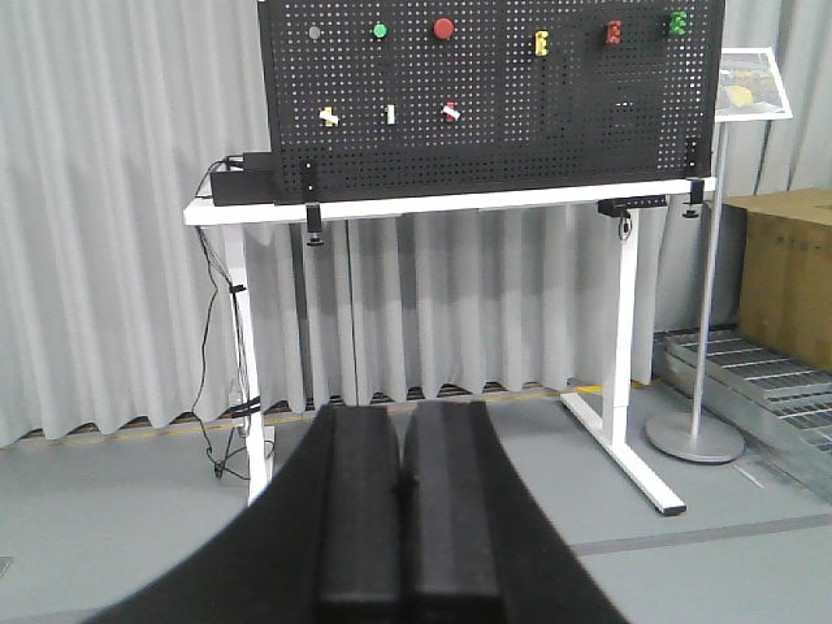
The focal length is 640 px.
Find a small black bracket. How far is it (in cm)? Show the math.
Location: (307, 168)
Opposite edges: (308, 161), (316, 246)
Apparent size = √((316 - 308)² + (246 - 161)²) = 85 px
Physical size ≈ 17.7 cm
Distance = focal length × physical size / apparent size = 640 × 17.7 / 85 = 133.3 cm
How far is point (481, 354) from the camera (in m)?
2.266
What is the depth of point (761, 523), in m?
1.602
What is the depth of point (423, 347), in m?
2.206
